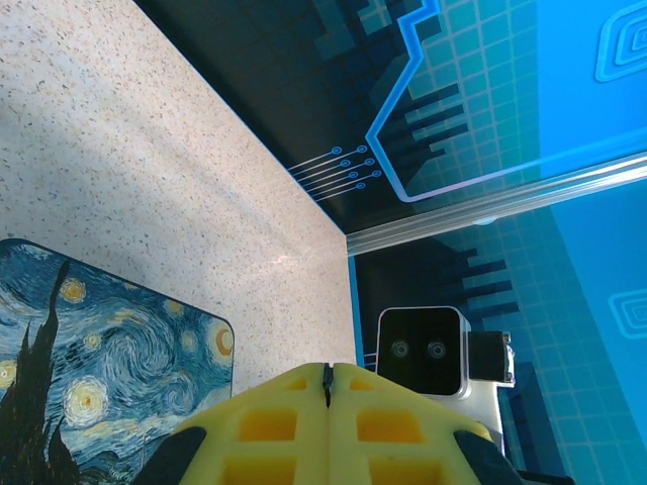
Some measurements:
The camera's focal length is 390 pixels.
Seen from the camera, the point at (528, 460) lies at a depth of 61 cm.
The camera sees the point at (577, 303) at a depth of 67 cm.
The range from the camera to the point at (580, 126) is 65 cm.
Measured from the camera, the point at (492, 44) is 52 cm away.
The nearer to the camera, of the point at (21, 159) and the point at (370, 306), is the point at (21, 159).
The camera is separated from the point at (335, 430) by 6 cm.
Measured point to point, the point at (21, 159) and the point at (580, 126) are 75 cm apart.
